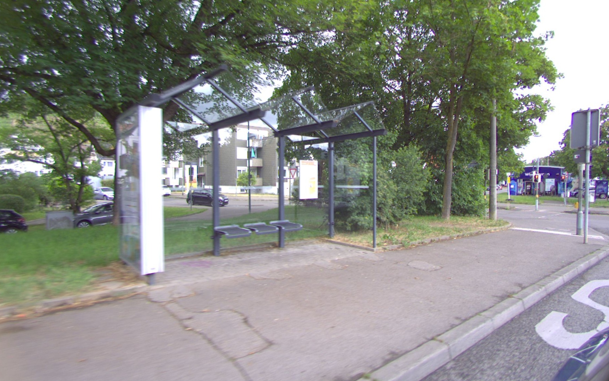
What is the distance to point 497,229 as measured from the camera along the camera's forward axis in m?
11.1

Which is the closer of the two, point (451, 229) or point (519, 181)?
point (451, 229)

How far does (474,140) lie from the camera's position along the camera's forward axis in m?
15.6

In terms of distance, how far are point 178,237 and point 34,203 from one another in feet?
92.6

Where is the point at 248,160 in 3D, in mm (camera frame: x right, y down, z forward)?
(-8208, -4326, 50566)

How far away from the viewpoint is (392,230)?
931 cm

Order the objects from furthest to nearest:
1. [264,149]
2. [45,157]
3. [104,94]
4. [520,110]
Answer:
[264,149] > [45,157] > [520,110] > [104,94]

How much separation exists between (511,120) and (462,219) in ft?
21.4

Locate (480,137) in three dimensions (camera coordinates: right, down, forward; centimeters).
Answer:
(807, -232, 1554)

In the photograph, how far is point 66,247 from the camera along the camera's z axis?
632 cm

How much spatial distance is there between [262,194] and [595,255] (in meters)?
39.6

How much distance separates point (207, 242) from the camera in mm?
7027

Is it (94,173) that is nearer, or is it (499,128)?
(499,128)

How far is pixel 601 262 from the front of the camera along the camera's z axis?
7.21 metres

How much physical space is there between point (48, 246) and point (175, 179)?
50794 mm

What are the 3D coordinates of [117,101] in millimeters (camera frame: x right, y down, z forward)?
(-6187, -2842, 11312)

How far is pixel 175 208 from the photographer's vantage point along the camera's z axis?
26.8 metres

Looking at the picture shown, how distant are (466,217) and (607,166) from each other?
31.5 meters

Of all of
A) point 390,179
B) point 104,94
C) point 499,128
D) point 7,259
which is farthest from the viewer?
point 499,128

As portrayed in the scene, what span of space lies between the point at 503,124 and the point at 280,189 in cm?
1361

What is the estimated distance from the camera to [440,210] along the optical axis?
14.7 m

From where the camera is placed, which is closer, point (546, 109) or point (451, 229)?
point (451, 229)

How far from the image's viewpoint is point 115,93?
735 cm
